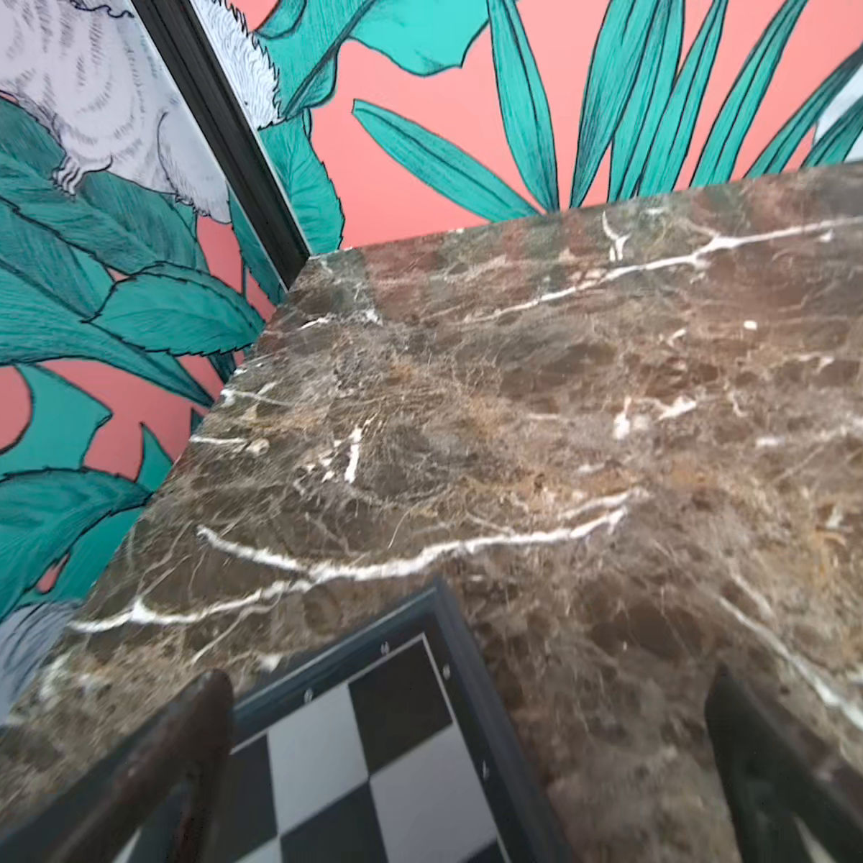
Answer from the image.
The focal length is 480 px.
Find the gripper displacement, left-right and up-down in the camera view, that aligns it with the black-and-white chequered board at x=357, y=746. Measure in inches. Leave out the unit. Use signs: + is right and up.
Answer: -1.2, -2.2
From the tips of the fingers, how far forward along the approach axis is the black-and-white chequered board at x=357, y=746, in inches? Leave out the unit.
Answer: 1.0
